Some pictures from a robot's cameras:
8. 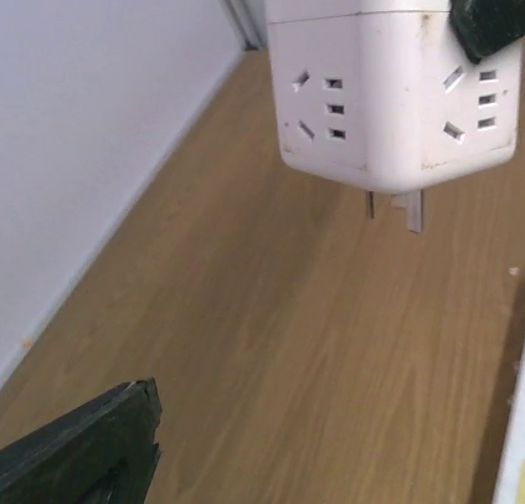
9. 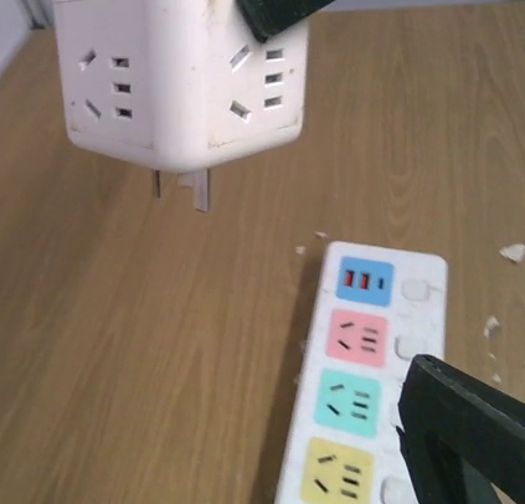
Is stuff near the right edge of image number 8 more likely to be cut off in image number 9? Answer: no
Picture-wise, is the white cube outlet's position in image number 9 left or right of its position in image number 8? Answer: left
